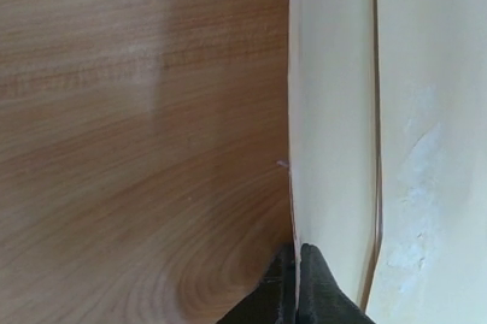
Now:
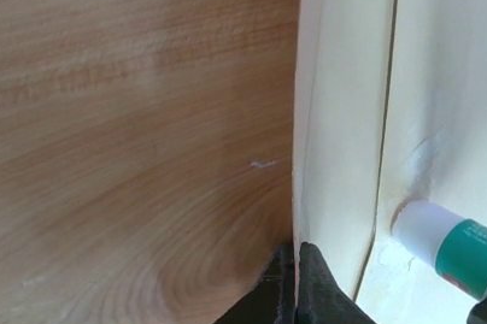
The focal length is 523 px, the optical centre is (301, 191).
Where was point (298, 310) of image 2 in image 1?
on the gripper
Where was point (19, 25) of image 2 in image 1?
[75, 16]
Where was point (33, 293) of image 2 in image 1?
[62, 280]
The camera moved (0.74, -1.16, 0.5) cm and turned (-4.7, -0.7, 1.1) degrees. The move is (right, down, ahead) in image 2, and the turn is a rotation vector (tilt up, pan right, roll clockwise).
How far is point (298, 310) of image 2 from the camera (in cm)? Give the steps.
In image 1: it moves with the camera, so can't triangulate
Depth ≈ 9.8 cm
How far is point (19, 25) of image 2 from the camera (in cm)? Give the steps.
In image 1: (75, 16)
Lens distortion: small
Without the rotation = (75, 16) rotated by (4.7, 0.7, -1.1) degrees = (72, -28)
Parallax in x = 72 - 19 = 53 px
Pixels from centre = 72 - 301 = -229 px
Depth = (focal length * move right - pixels from centre * move ahead) / parallax = (523 * 0.74 - (-229) * 0.5) / 53 = (387.02 - (-114.5)) / 53 = 501.52 / 53 = 9.5 cm
